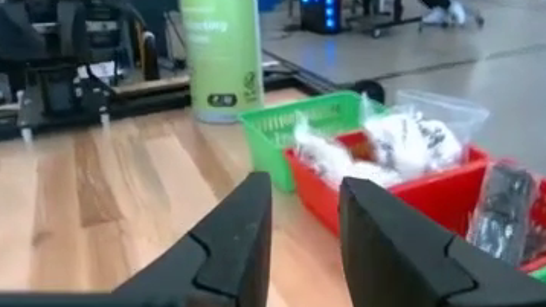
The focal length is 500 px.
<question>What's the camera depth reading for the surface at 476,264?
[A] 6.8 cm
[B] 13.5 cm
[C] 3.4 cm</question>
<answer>[A] 6.8 cm</answer>
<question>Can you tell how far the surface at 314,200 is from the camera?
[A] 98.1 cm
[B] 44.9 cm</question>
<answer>[B] 44.9 cm</answer>
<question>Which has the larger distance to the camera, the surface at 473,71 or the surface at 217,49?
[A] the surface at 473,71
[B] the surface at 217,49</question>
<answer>[A] the surface at 473,71</answer>
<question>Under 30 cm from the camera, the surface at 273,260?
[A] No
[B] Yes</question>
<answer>[A] No</answer>
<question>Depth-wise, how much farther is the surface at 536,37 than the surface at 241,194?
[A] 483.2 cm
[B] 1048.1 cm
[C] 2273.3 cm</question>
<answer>[A] 483.2 cm</answer>
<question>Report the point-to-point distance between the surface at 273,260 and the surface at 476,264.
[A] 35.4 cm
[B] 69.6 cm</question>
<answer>[A] 35.4 cm</answer>
